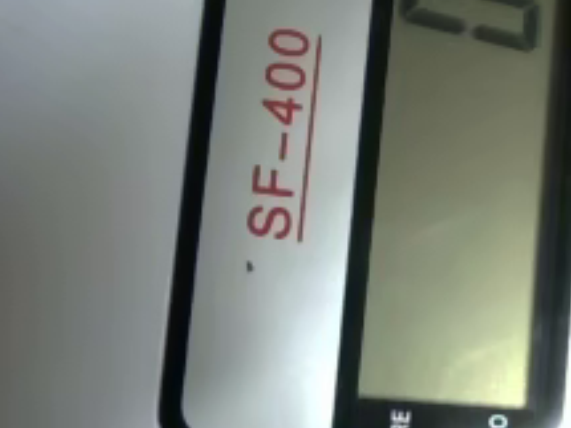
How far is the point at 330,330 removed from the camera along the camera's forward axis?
0.091m

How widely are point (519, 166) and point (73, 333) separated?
0.050 m

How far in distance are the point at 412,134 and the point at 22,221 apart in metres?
0.041

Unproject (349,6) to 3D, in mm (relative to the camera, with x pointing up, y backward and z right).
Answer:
(22, -98, 7)

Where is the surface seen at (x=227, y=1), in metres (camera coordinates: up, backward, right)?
(0.022, -0.098, -0.006)

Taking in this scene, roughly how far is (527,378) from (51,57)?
0.197 ft

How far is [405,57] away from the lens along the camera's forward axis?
0.097m

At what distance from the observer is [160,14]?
3.84 inches

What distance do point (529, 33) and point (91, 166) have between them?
1.96 inches

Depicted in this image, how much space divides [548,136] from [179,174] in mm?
40

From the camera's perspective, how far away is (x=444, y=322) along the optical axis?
9.2 centimetres

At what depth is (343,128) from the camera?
0.095m

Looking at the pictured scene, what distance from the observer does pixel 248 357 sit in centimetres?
9.1

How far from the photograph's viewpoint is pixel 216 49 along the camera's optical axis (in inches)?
3.81

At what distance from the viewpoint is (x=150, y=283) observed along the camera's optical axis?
0.092 m

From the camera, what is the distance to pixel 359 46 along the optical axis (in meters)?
0.097

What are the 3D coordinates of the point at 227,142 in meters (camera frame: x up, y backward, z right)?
(0.007, -0.095, -0.006)
